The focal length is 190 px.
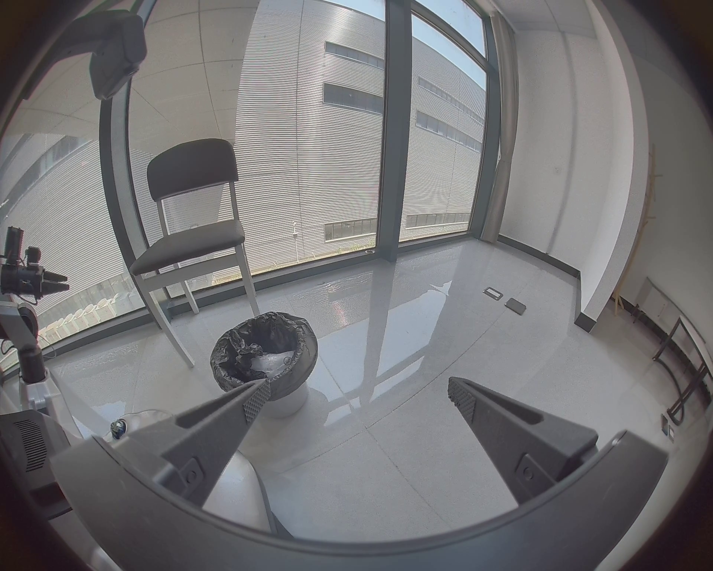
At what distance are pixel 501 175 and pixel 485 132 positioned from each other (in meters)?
0.525

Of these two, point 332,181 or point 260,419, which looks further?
point 332,181

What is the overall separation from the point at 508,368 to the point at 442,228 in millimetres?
1601

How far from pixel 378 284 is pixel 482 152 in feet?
6.741

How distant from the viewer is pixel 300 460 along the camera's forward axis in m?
0.388

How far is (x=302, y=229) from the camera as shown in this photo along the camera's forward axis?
112.1cm

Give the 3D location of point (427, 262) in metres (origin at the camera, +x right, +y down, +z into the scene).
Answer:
(0.560, -0.176, 1.437)

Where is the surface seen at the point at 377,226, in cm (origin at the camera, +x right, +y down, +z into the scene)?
(15.8, -44.0, 140.5)

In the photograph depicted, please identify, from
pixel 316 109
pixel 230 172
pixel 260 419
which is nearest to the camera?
pixel 260 419

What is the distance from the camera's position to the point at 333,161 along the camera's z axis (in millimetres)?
1013

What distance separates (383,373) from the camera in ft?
2.112

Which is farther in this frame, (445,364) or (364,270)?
(364,270)

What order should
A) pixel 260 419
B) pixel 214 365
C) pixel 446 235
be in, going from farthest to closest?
pixel 446 235 → pixel 260 419 → pixel 214 365

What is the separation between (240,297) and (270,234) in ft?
1.301

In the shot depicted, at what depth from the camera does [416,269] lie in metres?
1.339

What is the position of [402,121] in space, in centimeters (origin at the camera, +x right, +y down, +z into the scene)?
(28.0, -98.6, 92.5)

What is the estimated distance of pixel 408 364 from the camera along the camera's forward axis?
67.2cm

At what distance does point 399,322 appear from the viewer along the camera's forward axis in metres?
0.874

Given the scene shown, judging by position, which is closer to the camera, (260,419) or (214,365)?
(214,365)

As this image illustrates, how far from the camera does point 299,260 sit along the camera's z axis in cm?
121.2

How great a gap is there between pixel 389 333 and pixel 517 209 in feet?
7.553

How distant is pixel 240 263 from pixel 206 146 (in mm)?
555

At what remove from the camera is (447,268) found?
1378mm
